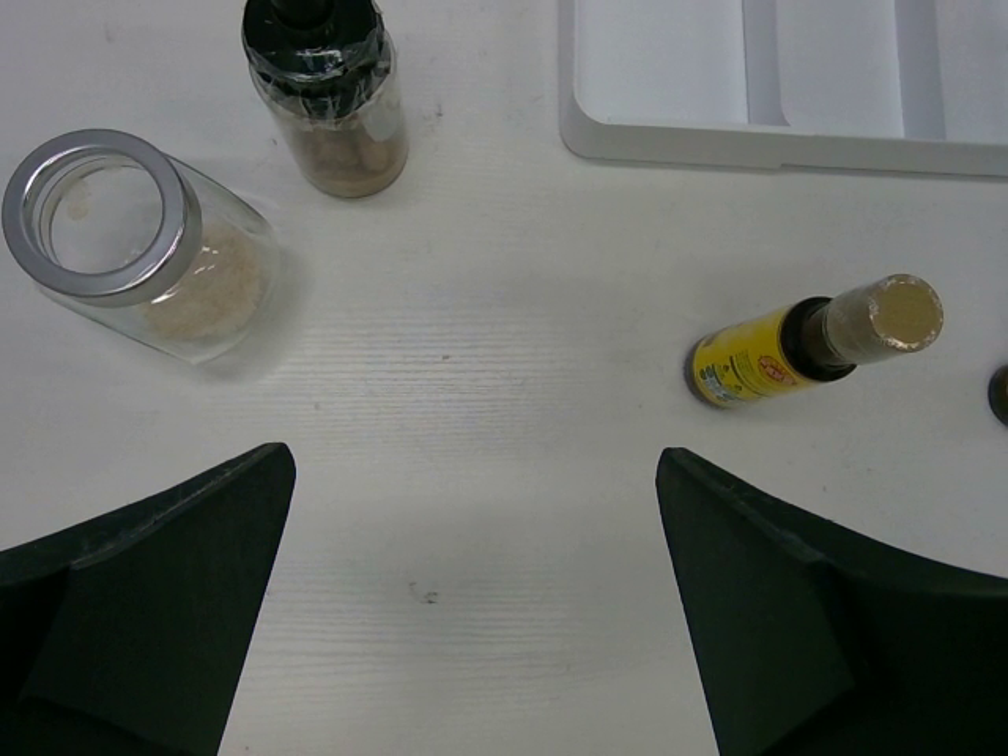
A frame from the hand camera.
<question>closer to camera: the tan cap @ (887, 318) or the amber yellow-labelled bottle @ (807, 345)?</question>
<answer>tan cap</answer>
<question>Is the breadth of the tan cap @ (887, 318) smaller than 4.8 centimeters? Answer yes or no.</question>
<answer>yes</answer>
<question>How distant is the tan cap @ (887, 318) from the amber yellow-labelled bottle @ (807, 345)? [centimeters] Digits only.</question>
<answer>3.8</answer>
